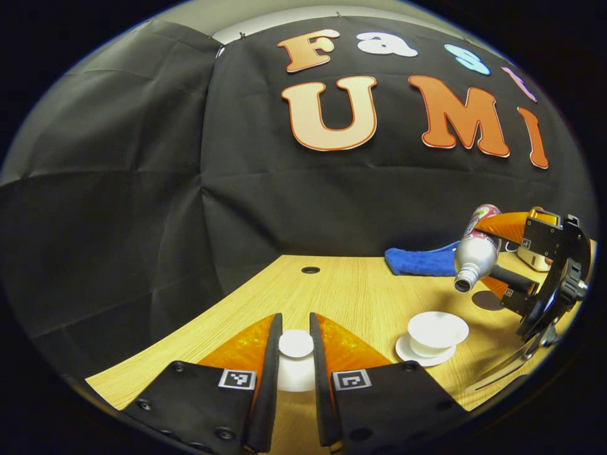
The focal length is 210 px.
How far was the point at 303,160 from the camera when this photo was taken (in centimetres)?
62.3

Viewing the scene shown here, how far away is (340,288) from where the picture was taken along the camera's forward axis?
18.59 inches

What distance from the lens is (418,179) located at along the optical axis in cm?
54.7

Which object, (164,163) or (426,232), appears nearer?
(164,163)

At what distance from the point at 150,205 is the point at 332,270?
1.878 feet

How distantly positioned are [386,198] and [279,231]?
37.7 cm

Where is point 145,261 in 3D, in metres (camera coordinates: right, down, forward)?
(-0.419, 0.104, 0.412)

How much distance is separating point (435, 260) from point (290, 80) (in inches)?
33.18

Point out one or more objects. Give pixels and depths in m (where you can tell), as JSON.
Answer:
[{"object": "blue cloth", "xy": [418, 260], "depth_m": 0.527}, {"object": "water bottle", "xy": [472, 253]}, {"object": "dark round coaster", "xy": [484, 299]}, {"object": "white teacup lid", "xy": [296, 344], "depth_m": 0.098}, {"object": "wooden table", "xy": [354, 297], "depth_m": 0.423}]

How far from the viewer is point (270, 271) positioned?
0.61 meters

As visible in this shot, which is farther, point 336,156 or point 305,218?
point 305,218

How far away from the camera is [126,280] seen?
34.4cm

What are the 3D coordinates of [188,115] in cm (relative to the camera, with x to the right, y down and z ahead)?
(-39.9, -45.6, 52.6)

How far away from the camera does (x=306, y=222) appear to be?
2.210ft

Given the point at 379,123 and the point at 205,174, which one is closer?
the point at 379,123

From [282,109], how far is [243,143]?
200 mm

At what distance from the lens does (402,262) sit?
537 millimetres

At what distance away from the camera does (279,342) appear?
0.10 m
